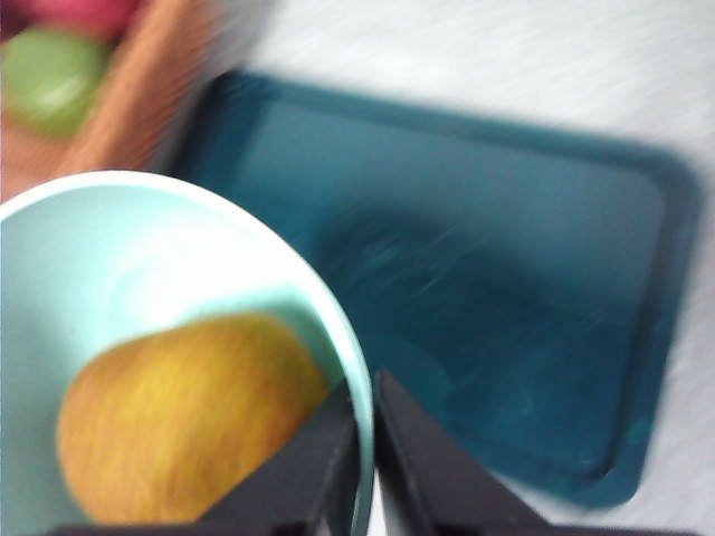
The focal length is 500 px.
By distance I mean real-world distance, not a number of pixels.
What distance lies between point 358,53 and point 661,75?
6.16 inches

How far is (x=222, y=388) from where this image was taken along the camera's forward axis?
0.12 meters

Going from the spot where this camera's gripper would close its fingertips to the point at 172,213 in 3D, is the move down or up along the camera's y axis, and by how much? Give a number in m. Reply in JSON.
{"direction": "up", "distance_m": 0.043}

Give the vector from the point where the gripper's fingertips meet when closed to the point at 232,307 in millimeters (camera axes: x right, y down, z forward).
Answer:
(-39, -18, 19)

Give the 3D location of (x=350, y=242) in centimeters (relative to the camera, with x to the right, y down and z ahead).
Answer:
(-0.8, -1.2, 25.6)

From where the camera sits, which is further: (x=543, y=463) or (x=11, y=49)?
(x=11, y=49)

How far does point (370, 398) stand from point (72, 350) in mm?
98

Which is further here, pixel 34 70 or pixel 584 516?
pixel 34 70

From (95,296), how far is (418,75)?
20.2 cm

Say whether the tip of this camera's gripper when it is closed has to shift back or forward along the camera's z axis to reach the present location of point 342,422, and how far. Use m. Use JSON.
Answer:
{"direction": "back", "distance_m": 0.029}

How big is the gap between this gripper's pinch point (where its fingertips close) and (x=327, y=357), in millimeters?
15

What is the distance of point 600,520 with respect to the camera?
8.12 inches

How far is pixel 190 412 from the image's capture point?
0.11 meters

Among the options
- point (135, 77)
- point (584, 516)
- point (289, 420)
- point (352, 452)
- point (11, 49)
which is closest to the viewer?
point (352, 452)

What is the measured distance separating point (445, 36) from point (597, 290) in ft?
0.52

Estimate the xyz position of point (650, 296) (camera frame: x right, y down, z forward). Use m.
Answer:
(0.123, 0.013, 0.219)

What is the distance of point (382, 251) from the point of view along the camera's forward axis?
0.824 feet

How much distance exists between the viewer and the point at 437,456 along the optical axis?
0.08 metres

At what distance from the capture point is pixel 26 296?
13.2 centimetres

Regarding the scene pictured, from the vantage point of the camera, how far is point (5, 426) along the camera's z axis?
0.439 ft

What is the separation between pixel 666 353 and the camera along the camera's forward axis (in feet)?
0.70

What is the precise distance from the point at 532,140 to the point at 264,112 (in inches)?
5.80

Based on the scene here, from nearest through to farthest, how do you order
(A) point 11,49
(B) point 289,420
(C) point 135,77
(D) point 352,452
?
(D) point 352,452
(B) point 289,420
(C) point 135,77
(A) point 11,49

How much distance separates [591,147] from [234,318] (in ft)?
0.63

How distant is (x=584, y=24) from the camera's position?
0.857 ft

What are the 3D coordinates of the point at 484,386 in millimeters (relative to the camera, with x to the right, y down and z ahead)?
(52, 54, 225)
